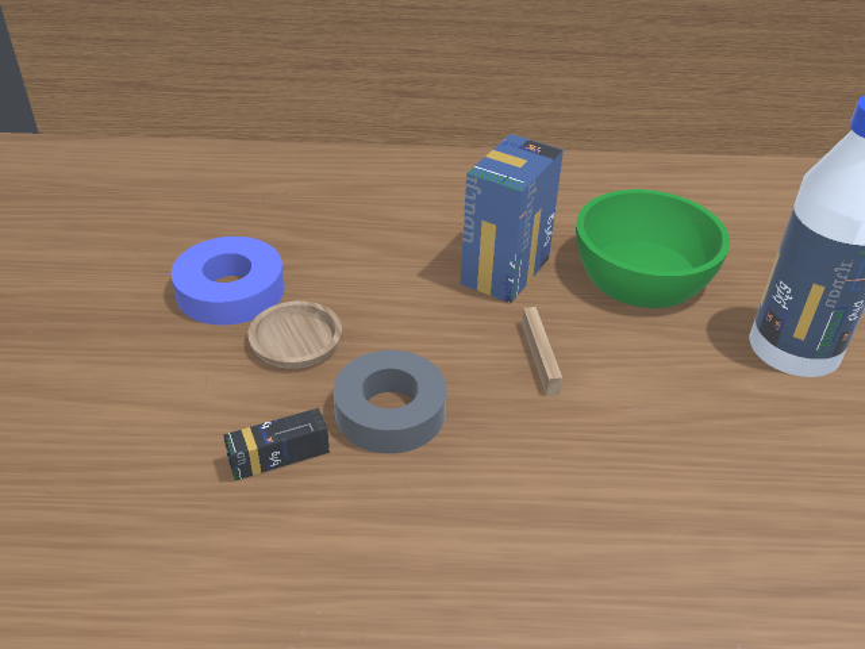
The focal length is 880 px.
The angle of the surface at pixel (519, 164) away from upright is 90 degrees.
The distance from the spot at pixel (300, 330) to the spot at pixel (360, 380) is 3 in.
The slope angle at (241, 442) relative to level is 1 degree.
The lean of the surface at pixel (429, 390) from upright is 90 degrees.
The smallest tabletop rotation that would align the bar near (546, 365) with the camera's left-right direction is 81 degrees.
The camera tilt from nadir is 49 degrees.
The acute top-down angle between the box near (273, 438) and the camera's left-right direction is 23 degrees.
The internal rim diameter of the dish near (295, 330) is 2 in.
